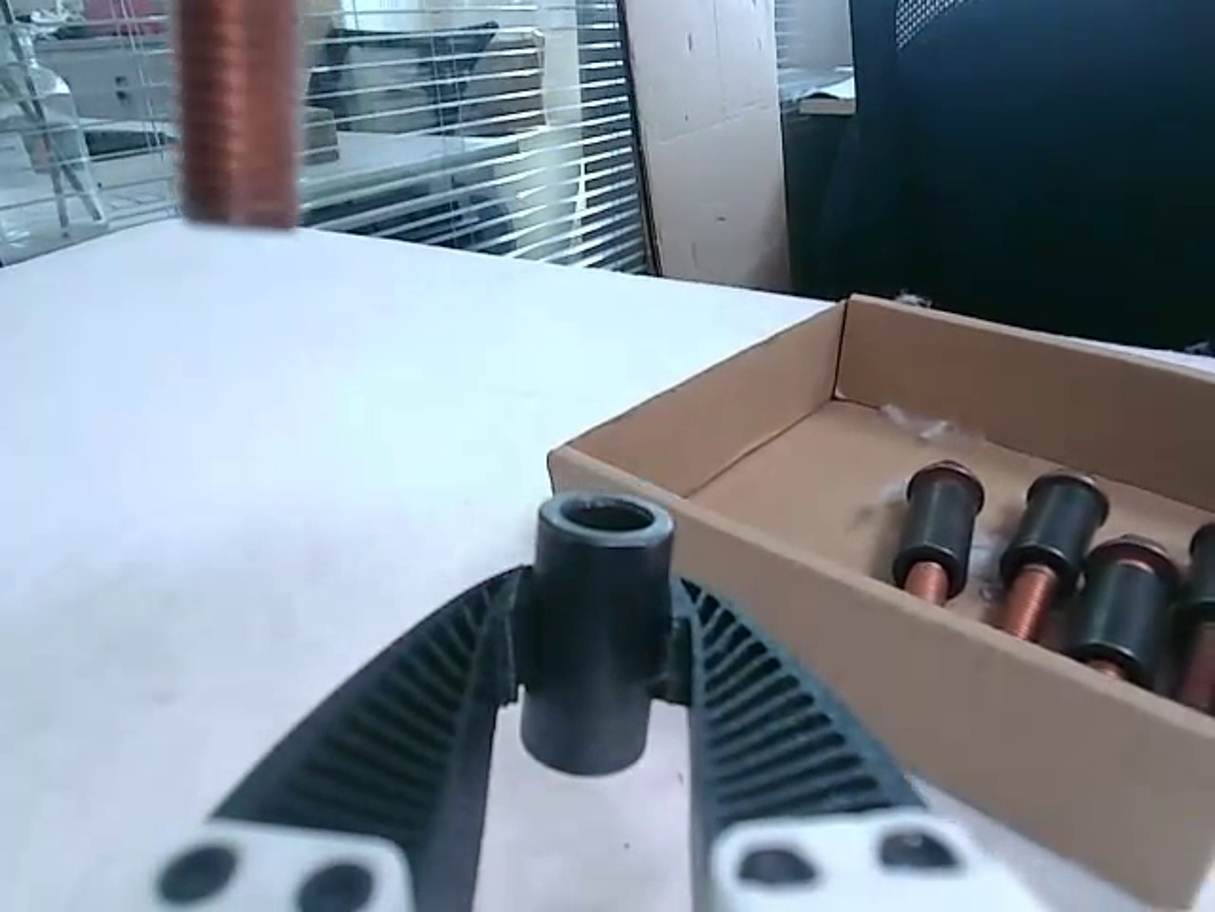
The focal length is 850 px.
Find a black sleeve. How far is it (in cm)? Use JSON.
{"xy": [595, 646], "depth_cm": 12.1}
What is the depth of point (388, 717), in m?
0.10
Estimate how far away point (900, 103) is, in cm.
58.3
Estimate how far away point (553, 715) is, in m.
0.12
